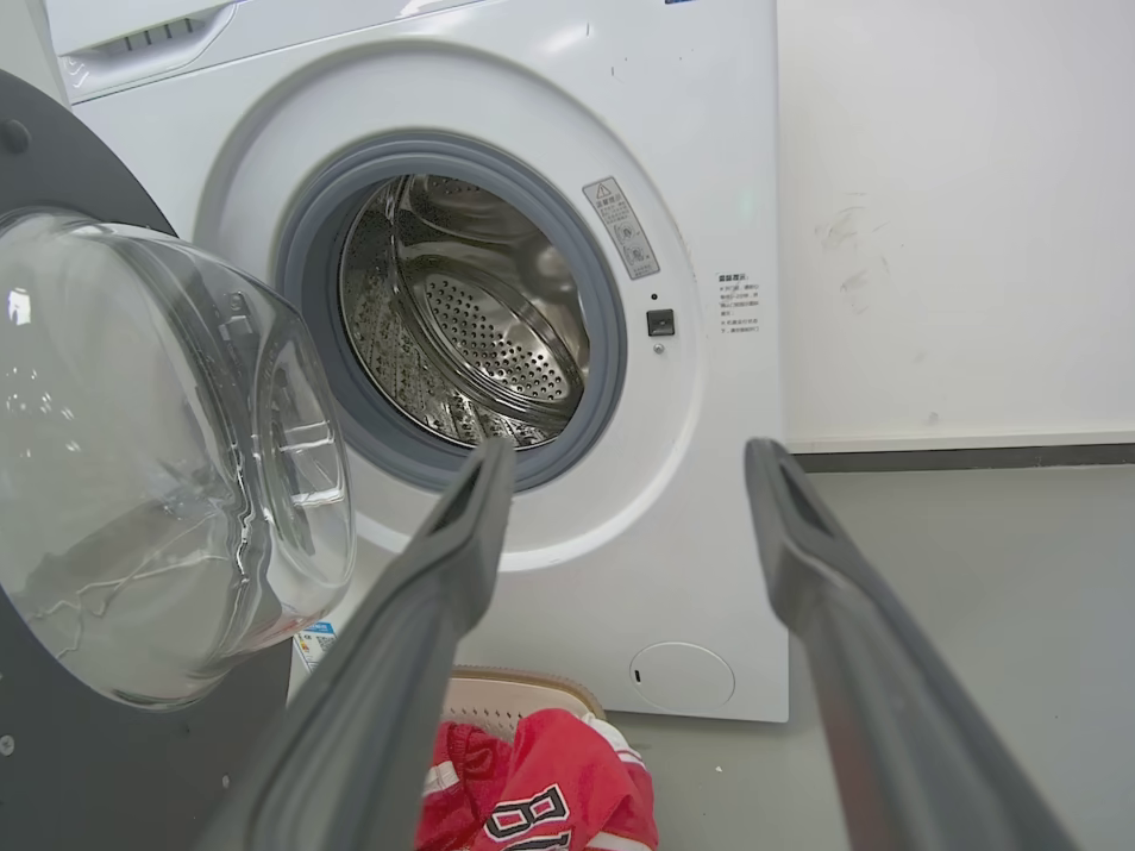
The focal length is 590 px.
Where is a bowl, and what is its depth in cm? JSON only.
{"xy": [136, 452], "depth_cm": 29.8}
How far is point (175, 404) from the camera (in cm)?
32.5
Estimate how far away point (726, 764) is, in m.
0.637
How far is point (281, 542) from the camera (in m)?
0.362
